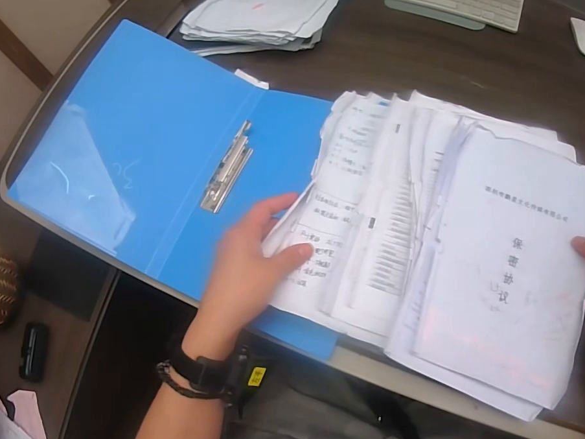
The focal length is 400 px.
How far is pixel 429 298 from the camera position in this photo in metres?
0.385

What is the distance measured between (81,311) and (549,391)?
28.10 inches

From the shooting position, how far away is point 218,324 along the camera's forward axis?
0.347 m

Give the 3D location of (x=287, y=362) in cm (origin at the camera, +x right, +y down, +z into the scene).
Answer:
(-0.8, 20.6, 55.3)

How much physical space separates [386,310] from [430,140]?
0.708ft

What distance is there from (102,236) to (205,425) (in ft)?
0.903

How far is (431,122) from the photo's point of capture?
472 millimetres

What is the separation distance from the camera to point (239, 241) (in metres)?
0.363

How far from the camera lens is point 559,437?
1.030 ft

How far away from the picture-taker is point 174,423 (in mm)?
329

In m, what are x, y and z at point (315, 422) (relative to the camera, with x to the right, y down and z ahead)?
(0.031, 0.267, 0.481)

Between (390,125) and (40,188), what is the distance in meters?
0.465

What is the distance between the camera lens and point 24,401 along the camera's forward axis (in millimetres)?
590

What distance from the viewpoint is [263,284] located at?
368 millimetres

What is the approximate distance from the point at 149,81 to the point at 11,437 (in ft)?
2.314

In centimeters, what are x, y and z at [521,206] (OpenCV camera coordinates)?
(26.7, -2.4, 41.6)

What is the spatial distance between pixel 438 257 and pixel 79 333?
58.9 cm

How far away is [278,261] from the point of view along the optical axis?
38.7cm
